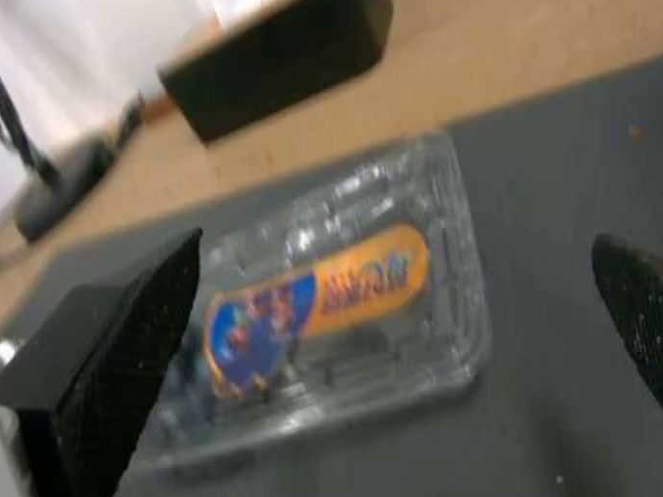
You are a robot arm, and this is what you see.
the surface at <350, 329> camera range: 24.5 cm
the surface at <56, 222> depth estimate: 63.6 cm
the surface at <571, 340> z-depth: 19.4 cm
